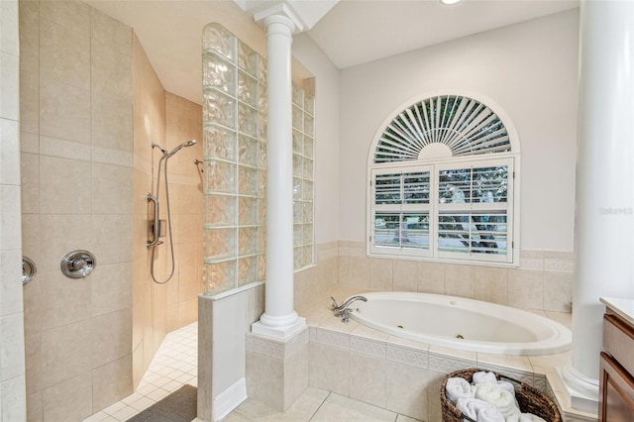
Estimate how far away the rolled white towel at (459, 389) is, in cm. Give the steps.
Edge pixels: (444, 389), (474, 389)
Physical size ≈ 14.5 cm
Size in the image = 474 − 444 = 30 px
Focal length ≈ 290 px
Distance from the camera = focal length × physical size ÷ size in the image = 290 × 14.5 ÷ 30 = 140.2 cm
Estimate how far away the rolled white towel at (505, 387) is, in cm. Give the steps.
Edge pixels: (496, 382), (514, 395)
Physical size ≈ 10.7 cm
Size in the image = √((514 − 496)² + (395 − 382)²) = 22 px
Distance from the camera = focal length × physical size ÷ size in the image = 290 × 10.7 ÷ 22 = 141.0 cm
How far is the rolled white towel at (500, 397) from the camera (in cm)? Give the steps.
Edge pixels: (475, 383), (519, 412)
Physical size ≈ 23.9 cm
Size in the image = √((519 − 475)² + (412 − 383)²) = 53 px
Distance from the camera = focal length × physical size ÷ size in the image = 290 × 23.9 ÷ 53 = 130.8 cm
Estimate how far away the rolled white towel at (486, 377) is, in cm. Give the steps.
Edge pixels: (472, 378), (496, 377)
Physical size ≈ 12.4 cm
Size in the image = √((496 − 472)² + (378 − 377)²) = 24 px
Distance from the camera = focal length × physical size ÷ size in the image = 290 × 12.4 ÷ 24 = 149.8 cm
